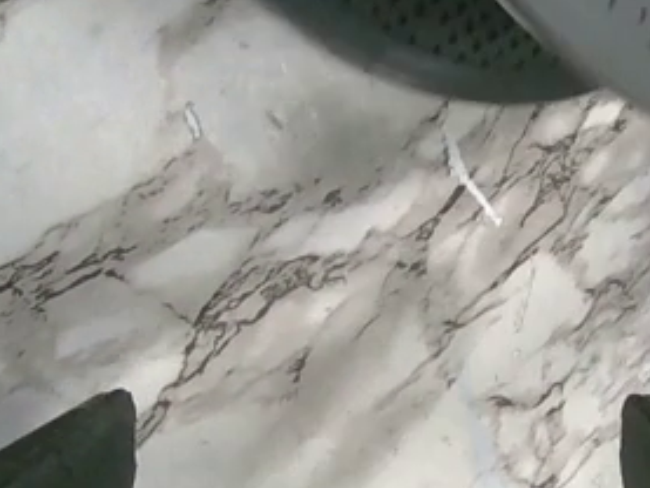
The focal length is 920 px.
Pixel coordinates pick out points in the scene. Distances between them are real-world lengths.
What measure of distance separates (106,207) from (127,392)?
0.033m

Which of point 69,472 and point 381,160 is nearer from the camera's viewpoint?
point 69,472

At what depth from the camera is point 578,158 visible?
226mm

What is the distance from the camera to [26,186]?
15.8cm

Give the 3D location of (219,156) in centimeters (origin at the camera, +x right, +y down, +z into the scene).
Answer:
(-1.9, -1.6, 17.5)

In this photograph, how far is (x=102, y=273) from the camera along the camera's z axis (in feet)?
0.552

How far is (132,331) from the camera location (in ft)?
0.570

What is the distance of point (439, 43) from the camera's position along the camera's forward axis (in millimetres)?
186

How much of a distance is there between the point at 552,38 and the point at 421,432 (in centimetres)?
12.4

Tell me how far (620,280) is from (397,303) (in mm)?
76

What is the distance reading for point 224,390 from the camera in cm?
18.7

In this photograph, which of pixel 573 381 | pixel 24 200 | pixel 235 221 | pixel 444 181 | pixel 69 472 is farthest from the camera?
pixel 573 381

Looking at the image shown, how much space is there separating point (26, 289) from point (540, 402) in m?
0.138

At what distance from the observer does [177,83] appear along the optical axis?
0.167 m

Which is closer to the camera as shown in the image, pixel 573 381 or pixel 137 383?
pixel 137 383

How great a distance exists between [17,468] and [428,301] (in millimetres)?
116

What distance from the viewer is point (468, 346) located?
0.221 m

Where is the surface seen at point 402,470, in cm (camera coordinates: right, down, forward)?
(1.9, 5.5, 21.9)

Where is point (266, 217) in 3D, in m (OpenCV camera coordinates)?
(-0.011, -0.005, 0.183)

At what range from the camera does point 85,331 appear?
6.66 inches

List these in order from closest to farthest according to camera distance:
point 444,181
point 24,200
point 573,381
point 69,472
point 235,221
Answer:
point 69,472 → point 24,200 → point 235,221 → point 444,181 → point 573,381

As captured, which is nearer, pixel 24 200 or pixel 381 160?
pixel 24 200

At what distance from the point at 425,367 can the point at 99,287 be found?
0.082 meters
